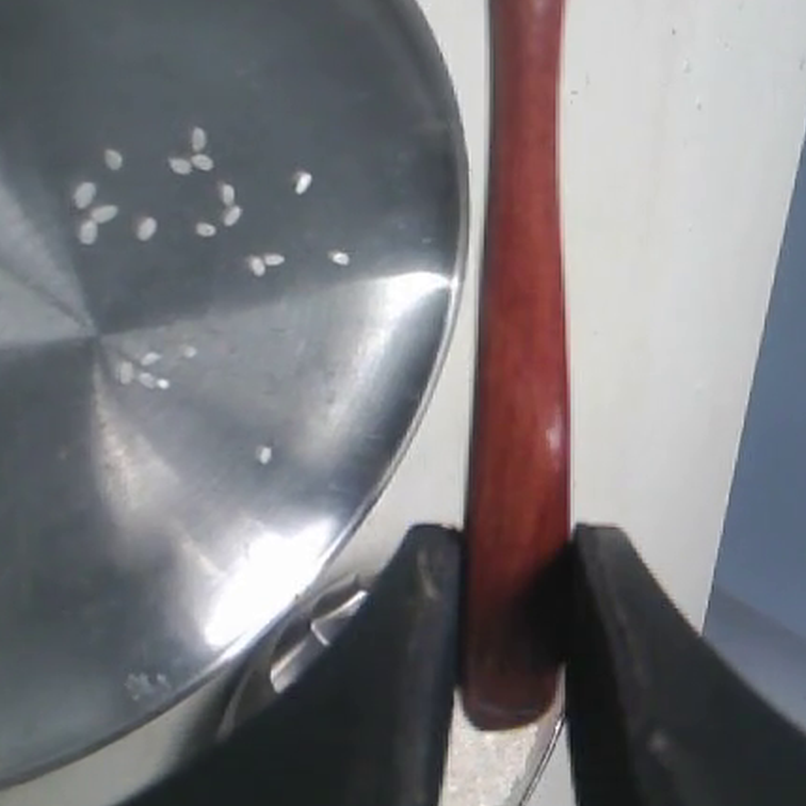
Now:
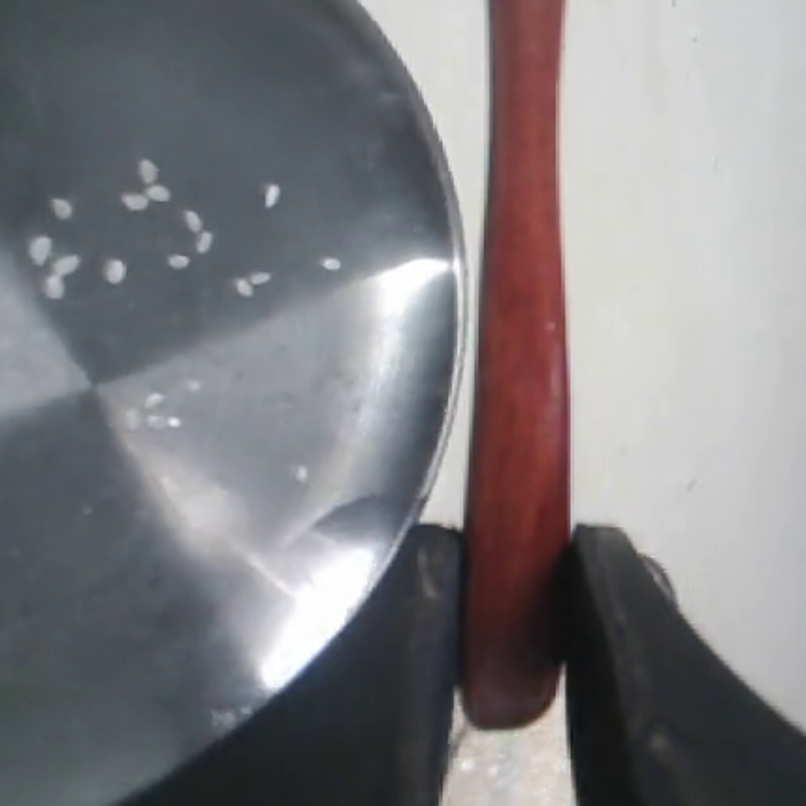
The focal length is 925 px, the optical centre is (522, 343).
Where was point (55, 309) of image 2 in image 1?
[80, 255]
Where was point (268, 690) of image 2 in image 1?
[190, 660]
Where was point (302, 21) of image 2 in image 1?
[371, 29]
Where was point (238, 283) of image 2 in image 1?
[253, 261]
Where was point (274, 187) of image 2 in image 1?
[306, 176]
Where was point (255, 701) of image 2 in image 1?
[173, 670]
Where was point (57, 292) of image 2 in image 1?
[89, 238]
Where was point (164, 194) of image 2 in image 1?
[207, 164]
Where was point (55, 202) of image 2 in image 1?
[108, 152]
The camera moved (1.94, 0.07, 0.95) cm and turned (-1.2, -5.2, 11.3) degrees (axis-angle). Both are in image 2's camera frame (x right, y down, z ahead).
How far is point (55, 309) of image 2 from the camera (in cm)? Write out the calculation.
Same point in image 1: (80, 255)
Lens distortion: small
Corrected for the turn = (80, 255) rotated by (1.2, 5.2, -11.3) degrees = (168, 316)
Shift in x = 168 - 55 = 113 px
Pixels from centre = 168 - 522 = -354 px
Depth = (focal length * move right - pixels from centre * move ahead) / shift = (925 * 1.94 - (-354) * 0.95) / 113 = (1794.5 - (-336.3)) / 113 = 2130.8 / 113 = 18.9 cm
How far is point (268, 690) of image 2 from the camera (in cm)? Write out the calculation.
Same point in image 1: (190, 660)
Lens distortion: small
Corrected for the turn = (190, 660) rotated by (1.2, 5.2, -11.3) degrees = (347, 680)
Shift in x = 347 - 268 = 79 px
Pixels from centre = 347 - 522 = -175 px
Depth = (focal length * move right - pixels from centre * move ahead) / shift = (925 * 1.94 - (-175) * 0.95) / 79 = (1794.5 - (-166.25)) / 79 = 1960.75 / 79 = 24.8 cm
